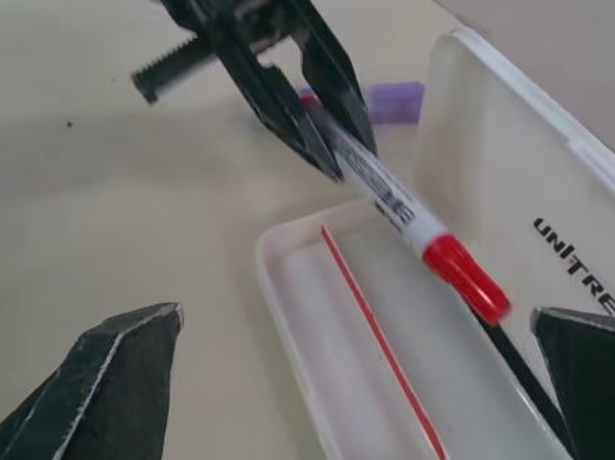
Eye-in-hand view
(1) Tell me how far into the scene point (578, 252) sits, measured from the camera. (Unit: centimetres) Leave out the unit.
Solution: 18.9
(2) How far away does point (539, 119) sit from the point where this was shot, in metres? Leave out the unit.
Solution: 0.190
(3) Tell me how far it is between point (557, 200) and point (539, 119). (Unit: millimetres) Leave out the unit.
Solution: 29
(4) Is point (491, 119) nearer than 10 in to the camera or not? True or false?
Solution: True.
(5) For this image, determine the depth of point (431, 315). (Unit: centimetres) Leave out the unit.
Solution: 24.2
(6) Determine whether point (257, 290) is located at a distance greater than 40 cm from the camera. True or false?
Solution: False.
